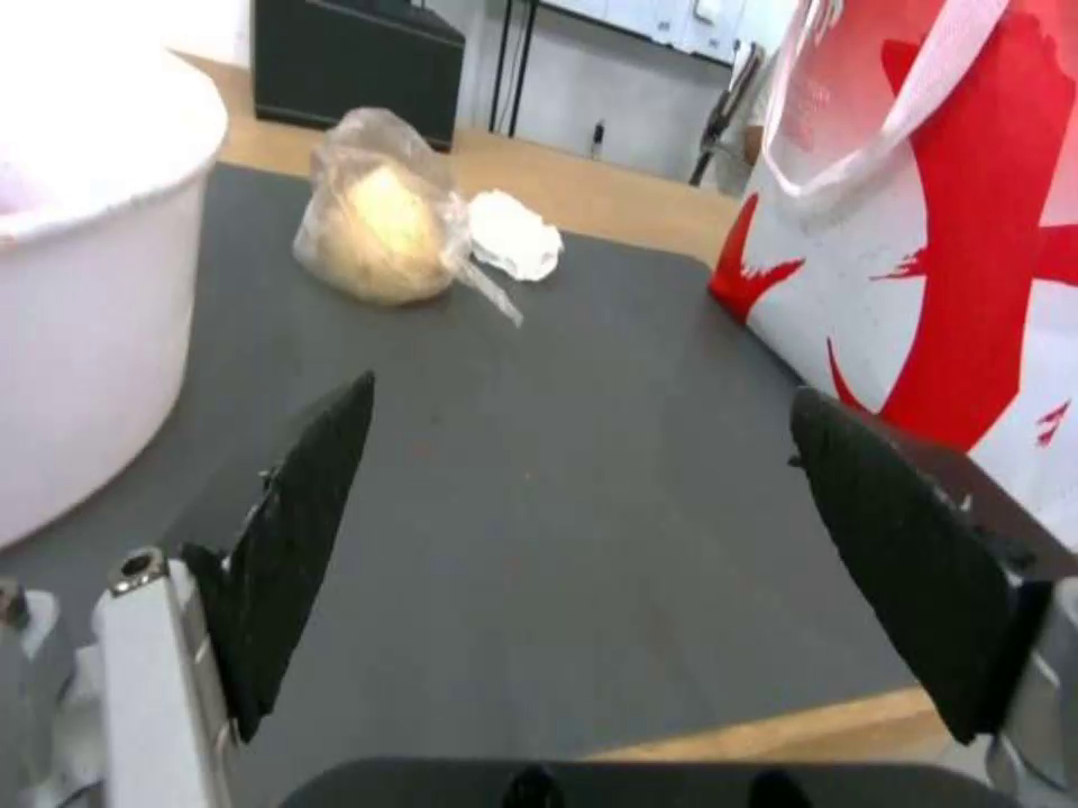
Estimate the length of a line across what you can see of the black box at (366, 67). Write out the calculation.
Actual size ≈ 19.8 cm
Edge pixels: (252, 51), (459, 80)
Apparent size = √((459 - 252)² + (80 - 51)²) = 209 px
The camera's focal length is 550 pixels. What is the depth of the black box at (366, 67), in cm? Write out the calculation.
Depth = focal length · actual size / apparent size = 550 · 19.8 / 209 = 52.1 cm
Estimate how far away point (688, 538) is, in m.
0.27
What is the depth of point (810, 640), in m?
0.24
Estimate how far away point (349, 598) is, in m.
0.20
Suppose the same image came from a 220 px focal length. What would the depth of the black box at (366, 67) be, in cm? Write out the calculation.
Depth = focal length · actual size / apparent size = 220 · 19.8 / 209 = 20.8 cm
